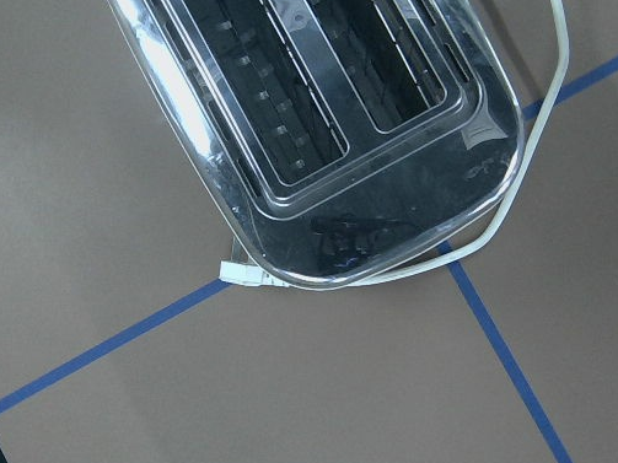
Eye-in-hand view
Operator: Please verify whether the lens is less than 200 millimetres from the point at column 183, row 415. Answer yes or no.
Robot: No.
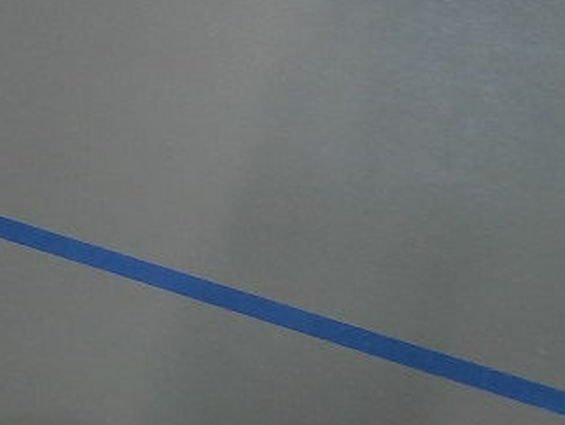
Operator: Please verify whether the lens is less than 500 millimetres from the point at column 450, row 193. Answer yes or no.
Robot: Yes.
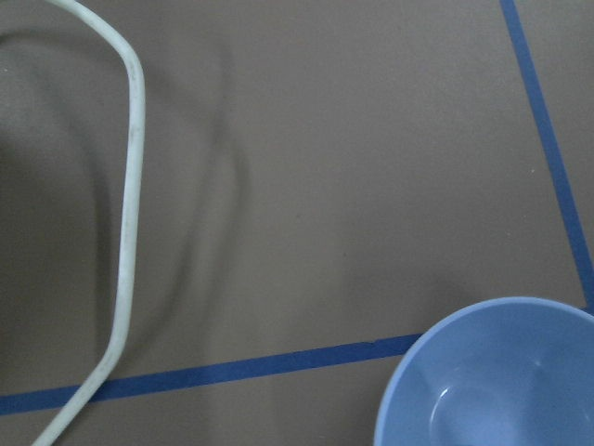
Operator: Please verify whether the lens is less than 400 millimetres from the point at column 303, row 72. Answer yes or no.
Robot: Yes.
